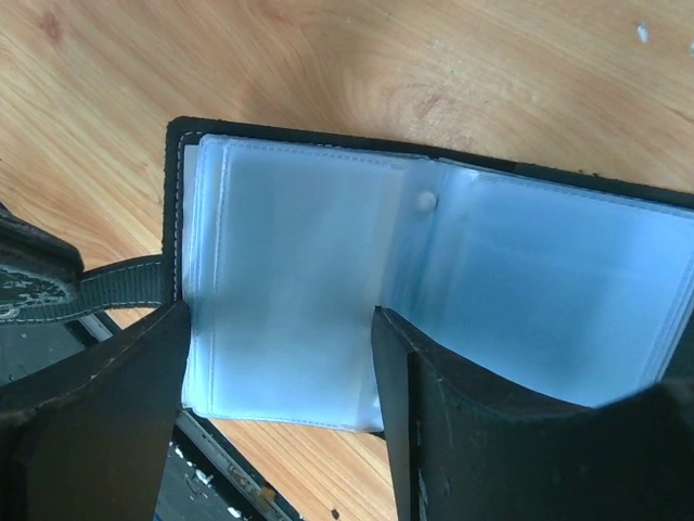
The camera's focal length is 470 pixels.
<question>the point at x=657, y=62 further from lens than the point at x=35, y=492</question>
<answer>yes</answer>
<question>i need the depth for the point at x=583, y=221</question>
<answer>12 cm or so.</answer>
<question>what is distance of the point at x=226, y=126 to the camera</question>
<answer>13 cm.</answer>
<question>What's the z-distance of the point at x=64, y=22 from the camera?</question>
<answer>Maybe 20 cm.</answer>
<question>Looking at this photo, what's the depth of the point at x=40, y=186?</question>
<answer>I'd say 24 cm.</answer>
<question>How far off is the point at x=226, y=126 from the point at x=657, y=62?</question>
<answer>Somewhere around 11 cm.</answer>
